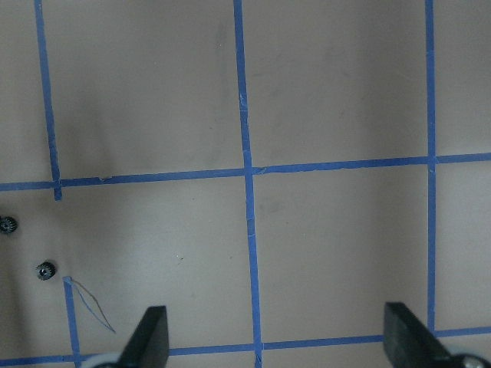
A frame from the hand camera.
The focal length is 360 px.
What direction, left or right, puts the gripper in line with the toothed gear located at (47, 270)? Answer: left
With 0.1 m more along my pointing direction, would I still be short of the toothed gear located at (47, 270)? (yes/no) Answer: Yes
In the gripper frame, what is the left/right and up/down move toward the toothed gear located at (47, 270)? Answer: Left by 0.270 m, down by 0.086 m
